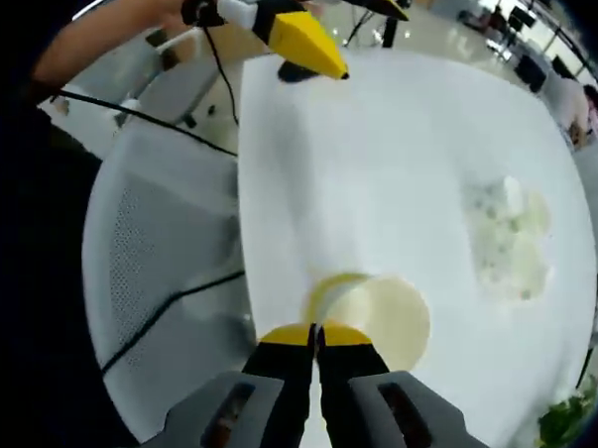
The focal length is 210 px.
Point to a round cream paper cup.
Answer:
(378, 321)

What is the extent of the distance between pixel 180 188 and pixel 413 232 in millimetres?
282

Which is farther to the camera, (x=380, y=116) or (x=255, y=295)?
(x=380, y=116)

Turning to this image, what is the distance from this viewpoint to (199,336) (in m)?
0.190

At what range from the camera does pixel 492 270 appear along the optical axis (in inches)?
8.19

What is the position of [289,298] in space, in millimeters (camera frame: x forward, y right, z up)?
(232, -12, -86)

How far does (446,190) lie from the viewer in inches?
9.61

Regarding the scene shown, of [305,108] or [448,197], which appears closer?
[448,197]

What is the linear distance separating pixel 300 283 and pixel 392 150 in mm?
220

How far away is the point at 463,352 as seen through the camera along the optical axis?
185 mm

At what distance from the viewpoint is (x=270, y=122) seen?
0.295 metres

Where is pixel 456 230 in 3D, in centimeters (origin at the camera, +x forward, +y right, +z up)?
(23.0, 21.5, -0.7)

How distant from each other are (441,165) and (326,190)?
0.605 feet

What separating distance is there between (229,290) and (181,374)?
0.123 metres

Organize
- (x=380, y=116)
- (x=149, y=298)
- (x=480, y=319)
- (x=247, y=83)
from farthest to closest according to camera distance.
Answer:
1. (x=247, y=83)
2. (x=380, y=116)
3. (x=480, y=319)
4. (x=149, y=298)

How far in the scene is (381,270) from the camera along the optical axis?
229mm

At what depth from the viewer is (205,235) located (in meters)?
0.234

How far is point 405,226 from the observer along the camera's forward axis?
9.39 inches
